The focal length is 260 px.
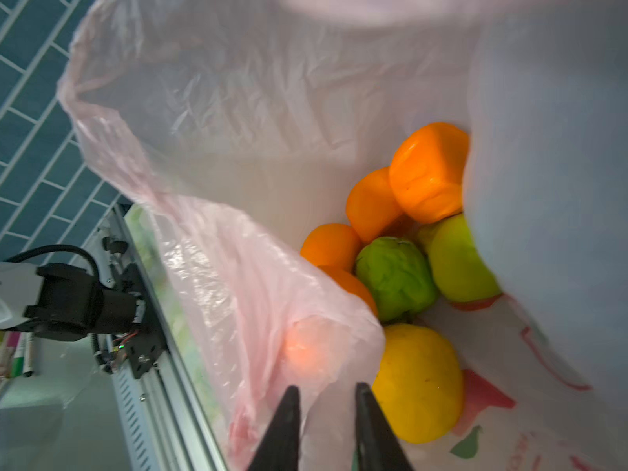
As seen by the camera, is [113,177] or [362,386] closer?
[362,386]

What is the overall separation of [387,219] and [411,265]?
0.150ft

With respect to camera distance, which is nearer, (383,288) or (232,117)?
(232,117)

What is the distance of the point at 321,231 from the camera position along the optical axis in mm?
252

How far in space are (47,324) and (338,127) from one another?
0.415 metres

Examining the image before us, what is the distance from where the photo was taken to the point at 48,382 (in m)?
0.539

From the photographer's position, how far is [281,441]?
0.066m

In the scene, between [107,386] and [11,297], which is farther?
[107,386]

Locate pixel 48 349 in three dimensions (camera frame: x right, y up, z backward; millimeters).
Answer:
(-565, -229, -577)

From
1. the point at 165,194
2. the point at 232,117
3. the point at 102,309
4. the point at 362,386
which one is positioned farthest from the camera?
the point at 102,309

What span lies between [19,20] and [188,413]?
23.97 inches

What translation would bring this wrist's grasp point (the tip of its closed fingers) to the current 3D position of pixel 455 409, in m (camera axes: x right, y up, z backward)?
(0.091, -0.053, -0.076)

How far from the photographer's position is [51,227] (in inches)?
23.39

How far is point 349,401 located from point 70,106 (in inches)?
6.09

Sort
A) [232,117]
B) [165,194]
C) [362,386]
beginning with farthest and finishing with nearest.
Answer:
[232,117]
[165,194]
[362,386]

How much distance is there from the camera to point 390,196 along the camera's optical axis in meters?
0.227

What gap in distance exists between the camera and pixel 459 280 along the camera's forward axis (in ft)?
0.631

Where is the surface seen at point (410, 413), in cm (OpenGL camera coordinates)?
(6.3, -10.8, -16.5)

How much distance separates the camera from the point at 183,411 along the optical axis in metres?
0.348

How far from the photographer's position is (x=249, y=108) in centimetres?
17.1

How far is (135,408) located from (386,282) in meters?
0.426

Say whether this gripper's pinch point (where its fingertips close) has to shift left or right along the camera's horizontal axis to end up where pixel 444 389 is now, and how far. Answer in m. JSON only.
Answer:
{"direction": "right", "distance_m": 0.083}

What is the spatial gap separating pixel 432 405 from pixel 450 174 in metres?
0.147

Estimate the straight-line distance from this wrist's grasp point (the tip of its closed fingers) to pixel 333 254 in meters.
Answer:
0.150

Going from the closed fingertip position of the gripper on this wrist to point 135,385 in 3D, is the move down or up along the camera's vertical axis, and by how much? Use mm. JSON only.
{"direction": "down", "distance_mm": 162}

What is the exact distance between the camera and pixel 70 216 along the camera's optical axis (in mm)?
604

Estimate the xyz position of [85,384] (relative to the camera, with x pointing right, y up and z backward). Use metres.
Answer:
(-0.404, -0.247, -0.474)
